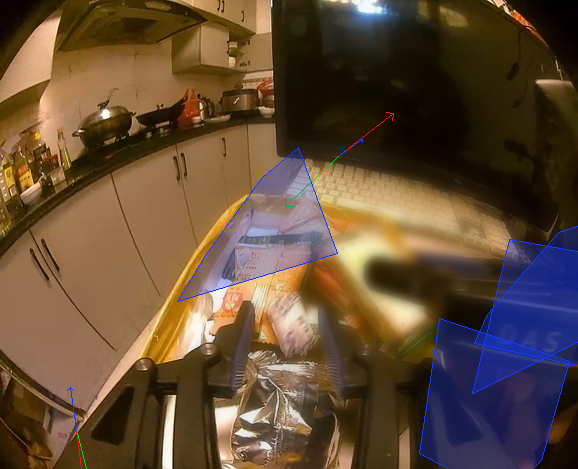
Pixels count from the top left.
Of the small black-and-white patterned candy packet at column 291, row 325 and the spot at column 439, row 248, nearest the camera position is the small black-and-white patterned candy packet at column 291, row 325.
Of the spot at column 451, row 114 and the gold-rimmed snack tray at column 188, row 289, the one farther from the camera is the spot at column 451, row 114.
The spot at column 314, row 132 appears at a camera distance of 0.363 metres.
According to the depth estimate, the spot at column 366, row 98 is 0.292 metres from the camera.
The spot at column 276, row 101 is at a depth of 0.340 metres.
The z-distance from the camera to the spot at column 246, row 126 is 1.435 metres.
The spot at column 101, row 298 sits 0.644 metres from the camera.
